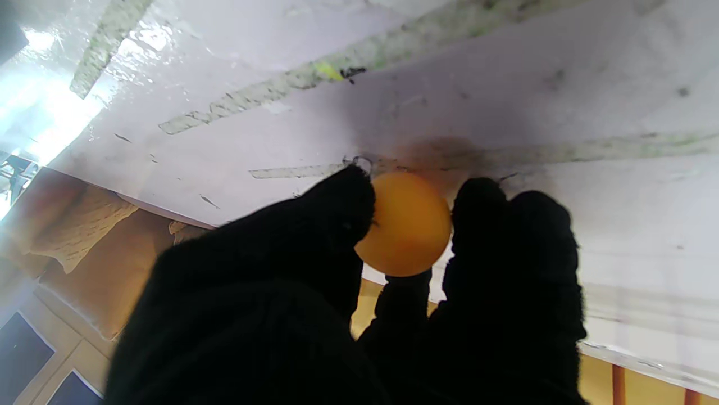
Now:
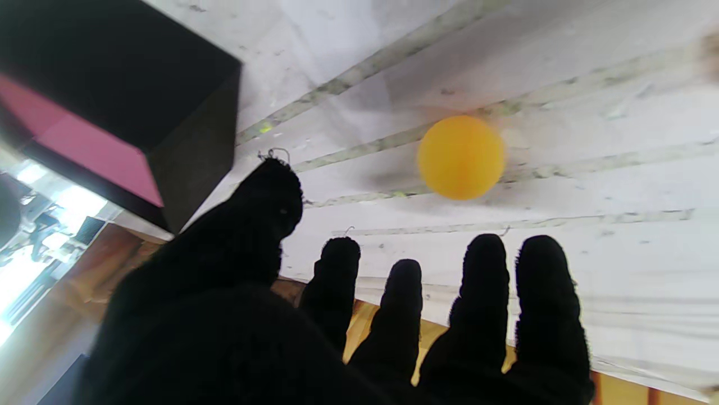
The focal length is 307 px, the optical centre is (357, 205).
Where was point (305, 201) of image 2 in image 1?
[180, 111]
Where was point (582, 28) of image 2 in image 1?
out of view
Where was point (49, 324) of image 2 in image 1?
out of view
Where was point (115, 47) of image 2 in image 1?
out of view
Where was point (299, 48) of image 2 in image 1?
out of view
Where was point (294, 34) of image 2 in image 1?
out of view
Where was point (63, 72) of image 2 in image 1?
out of view
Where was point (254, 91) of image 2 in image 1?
out of view
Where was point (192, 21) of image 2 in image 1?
out of view
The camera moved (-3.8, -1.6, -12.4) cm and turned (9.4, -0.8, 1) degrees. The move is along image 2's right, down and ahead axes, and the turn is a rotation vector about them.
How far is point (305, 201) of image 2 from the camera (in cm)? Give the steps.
In image 1: (180, 111)
Lens distortion: small
With the camera's turn undone = (180, 111) rotated by (-9.4, 0.8, -1) degrees = (191, 167)
Shift in x = 191 - 305 = -114 px
Pixels from centre = 191 - 357 = -166 px
Depth = (focal length * move right - pixels from centre * move ahead) / shift = (307 * (-3.8) - (-166) * (-12.4)) / (-114) = (-1166.6 - 2058.4) / (-114) = -3225 / (-114) = 28.3 cm
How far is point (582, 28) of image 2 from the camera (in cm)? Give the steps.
In image 1: out of view, so can't triangulate
Depth ≈ 10.6 cm
